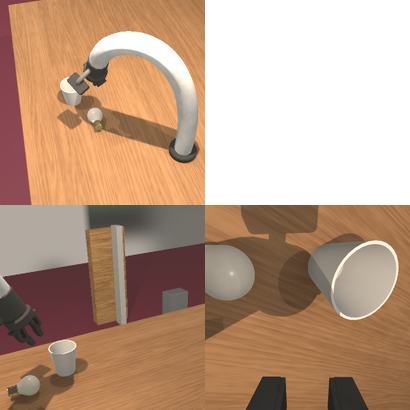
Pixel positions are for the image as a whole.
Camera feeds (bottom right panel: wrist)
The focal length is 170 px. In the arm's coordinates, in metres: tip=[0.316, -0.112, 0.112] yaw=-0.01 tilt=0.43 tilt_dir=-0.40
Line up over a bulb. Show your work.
Bulb: at (213, 267)
Going straight down, the gripper lands at: (258, 285)
Gap right in the picture: about -0.039 m
Gap up in the picture: about 0.038 m
Picture right, in the arm's axes = (cos(yaw), sin(yaw)) = (cos(-0.01), sin(-0.01)) = (1.000, -0.010)
Picture up, in the arm's axes = (-sin(yaw), cos(yaw)) = (0.010, 1.000)
Move = gap right * picture right + gap up * picture up = -0.039 * (1.000, -0.010) + 0.038 * (0.010, 1.000) = (-0.039, 0.038) m
Goal = tip + move = (0.316, -0.112) + (-0.039, 0.038) = (0.277, -0.074) m
Length of the move = sqrt((-0.039)^2 + 0.038^2) = 0.054 m
Lined up already (within 0.02 m)? 0.054 >= 0.02, so no
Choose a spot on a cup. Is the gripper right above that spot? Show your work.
Cup: at (355, 276)
Going straight down, the gripper lands at: (258, 285)
Gap right in the picture: about 0.125 m
Gap up in the picture: about 0.007 m
Picture right, in the arm's axes = (cos(yaw), sin(yaw)) = (cos(-0.01), sin(-0.01)) = (1.000, -0.010)
Picture up, in the arm's axes = (-sin(yaw), cos(yaw)) = (0.010, 1.000)
Move = gap right * picture right + gap up * picture up = 0.125 * (1.000, -0.010) + 0.007 * (0.010, 1.000) = (0.125, 0.006) m
Goal = tip + move = (0.316, -0.112) + (0.125, 0.006) = (0.441, -0.106) m
Length of the move = sqrt(0.125^2 + 0.006^2) = 0.125 m
Lined up (within 0.02 m)? 0.125 >= 0.02, so no
